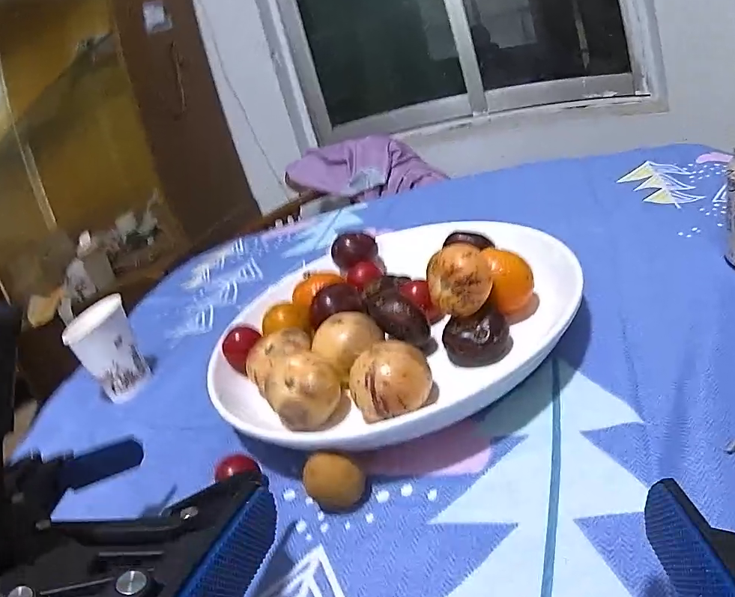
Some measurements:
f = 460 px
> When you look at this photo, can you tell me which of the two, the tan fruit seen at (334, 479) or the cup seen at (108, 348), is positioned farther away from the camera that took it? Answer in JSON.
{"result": "cup"}
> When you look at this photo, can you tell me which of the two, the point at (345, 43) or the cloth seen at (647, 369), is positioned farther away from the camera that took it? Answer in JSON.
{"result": "point at (345, 43)"}
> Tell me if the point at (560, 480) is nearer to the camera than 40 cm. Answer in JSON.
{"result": true}
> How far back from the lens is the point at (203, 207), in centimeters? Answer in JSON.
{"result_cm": 135.3}
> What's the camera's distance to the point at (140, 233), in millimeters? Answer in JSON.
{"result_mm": 1609}
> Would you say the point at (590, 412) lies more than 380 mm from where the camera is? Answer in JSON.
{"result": false}
